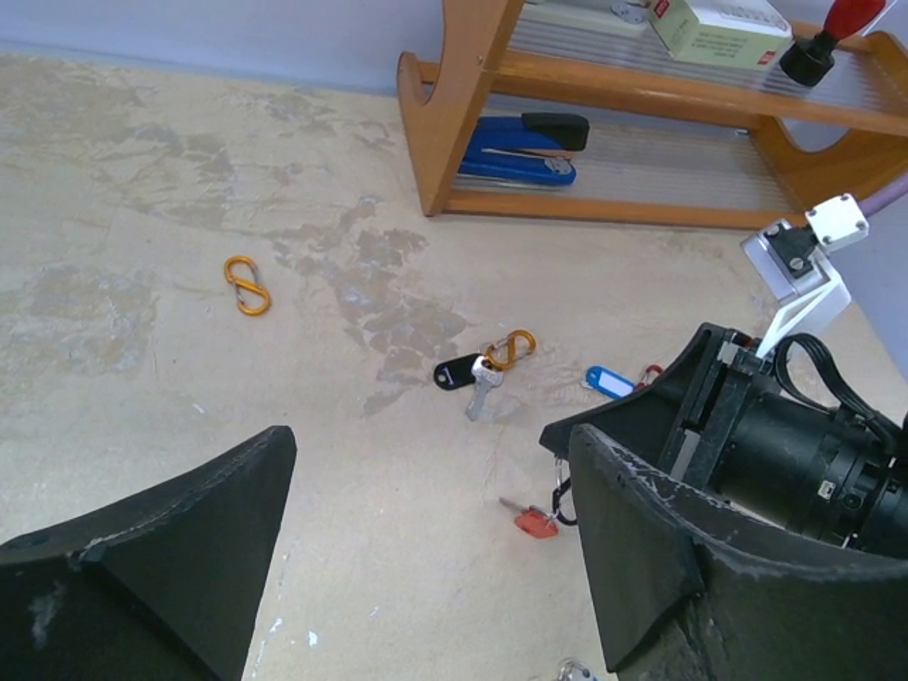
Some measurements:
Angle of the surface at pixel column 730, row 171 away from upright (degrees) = 89
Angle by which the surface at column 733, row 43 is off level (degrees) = 87
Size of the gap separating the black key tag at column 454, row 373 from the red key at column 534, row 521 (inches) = 3
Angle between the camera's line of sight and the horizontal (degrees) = 56
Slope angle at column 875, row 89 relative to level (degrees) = 3
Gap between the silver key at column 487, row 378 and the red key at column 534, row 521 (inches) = 2
